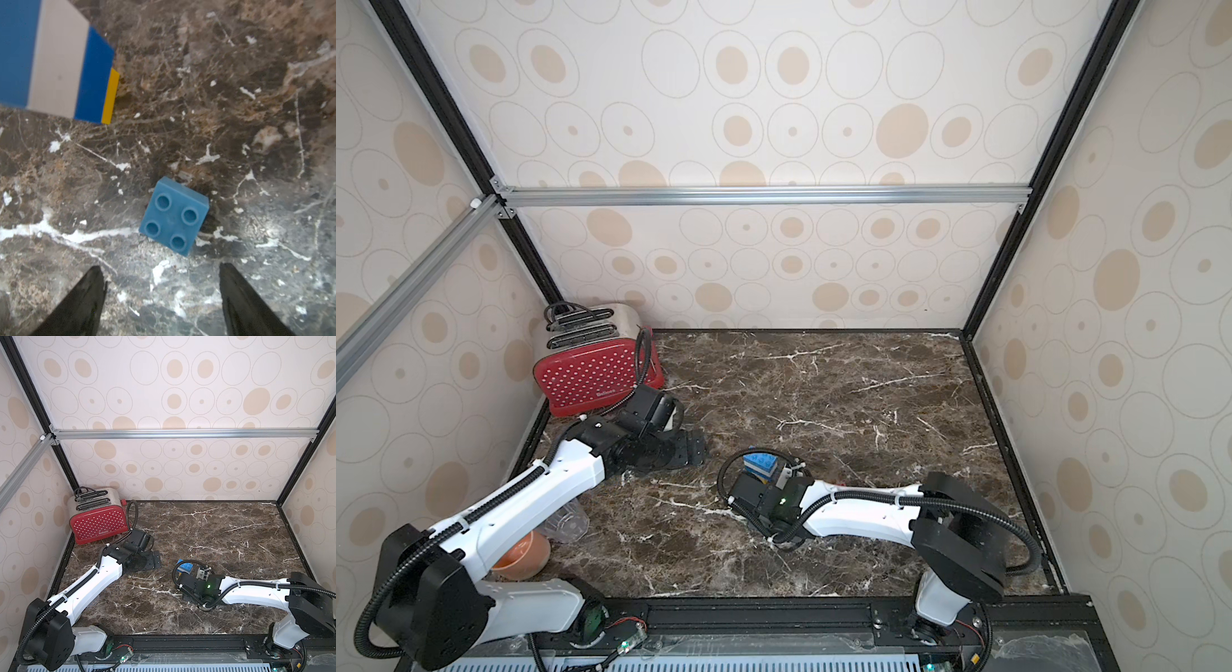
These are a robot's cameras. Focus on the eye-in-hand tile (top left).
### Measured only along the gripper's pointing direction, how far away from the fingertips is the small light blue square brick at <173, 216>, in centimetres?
2.2

